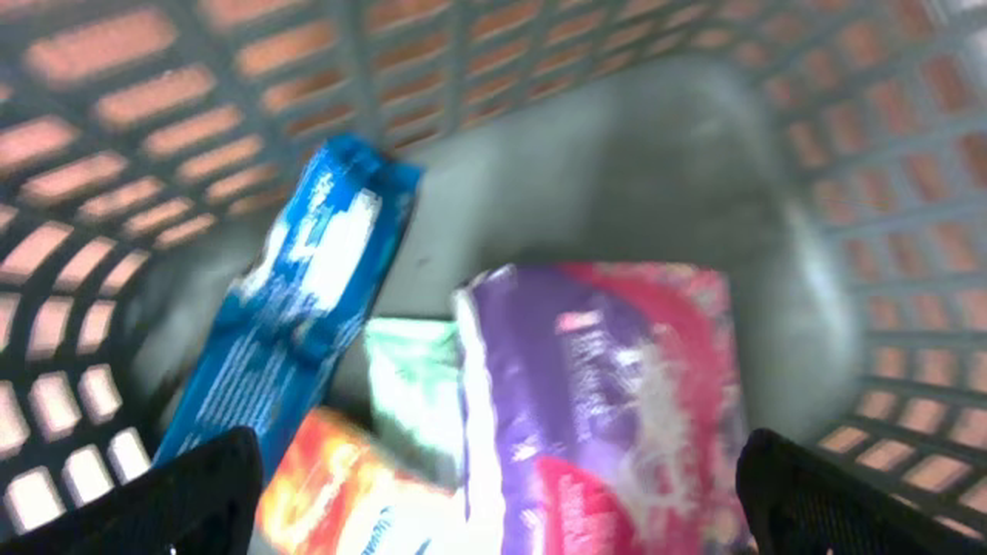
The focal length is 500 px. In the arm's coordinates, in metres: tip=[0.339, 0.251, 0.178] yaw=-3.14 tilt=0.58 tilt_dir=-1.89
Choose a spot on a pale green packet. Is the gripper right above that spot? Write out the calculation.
Pale green packet: at (412, 346)
Spot straight below the gripper: (434, 380)
Offset right in the picture ≈ -0.010 m
Offset up in the picture ≈ 0.015 m
Picture right, in the arm's axes = (cos(yaw), sin(yaw)) = (cos(-3.14), sin(-3.14)) = (-1.000, -0.002)
Picture up, in the arm's axes = (-sin(yaw), cos(yaw)) = (0.002, -1.000)
Move = offset right × picture right + offset up × picture up = -0.010 × (-1.000, -0.002) + 0.015 × (0.002, -1.000) = (0.010, -0.015) m
New position = tip + move = (0.339, 0.251) + (0.010, -0.015) = (0.349, 0.236) m
Length of the move = √(0.010² + (-0.015)²) = 0.018 m
Lined up (within 0.02 m)? 0.018 < 0.02, so yes
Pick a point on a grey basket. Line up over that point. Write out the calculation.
Grey basket: at (176, 99)
Spot straight below the gripper: (434, 380)
Offset right in the picture ≈ -0.079 m
Offset up in the picture ≈ 0.085 m
Picture right, in the arm's axes = (cos(yaw), sin(yaw)) = (cos(-3.14), sin(-3.14)) = (-1.000, -0.002)
Picture up, in the arm's axes = (-sin(yaw), cos(yaw)) = (0.002, -1.000)
Move = offset right × picture right + offset up × picture up = -0.079 × (-1.000, -0.002) + 0.085 × (0.002, -1.000) = (0.079, -0.085) m
New position = tip + move = (0.339, 0.251) + (0.079, -0.085) = (0.418, 0.166) m
Length of the move = √(0.079² + (-0.085)²) = 0.116 m
Lined up to begin with (within 0.02 m)? 0.116 ≥ 0.02, so no
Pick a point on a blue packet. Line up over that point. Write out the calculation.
Blue packet: at (296, 306)
Spot straight below the gripper: (434, 380)
Offset right in the picture ≈ -0.062 m
Offset up in the picture ≈ 0.033 m
Picture right, in the arm's axes = (cos(yaw), sin(yaw)) = (cos(-3.14), sin(-3.14)) = (-1.000, -0.002)
Picture up, in the arm's axes = (-sin(yaw), cos(yaw)) = (0.002, -1.000)
Move = offset right × picture right + offset up × picture up = -0.062 × (-1.000, -0.002) + 0.033 × (0.002, -1.000) = (0.062, -0.033) m
New position = tip + move = (0.339, 0.251) + (0.062, -0.033) = (0.401, 0.218) m
Length of the move = √(0.062² + (-0.033)²) = 0.070 m
Lined up to begin with (within 0.02 m)? 0.070 ≥ 0.02, so no
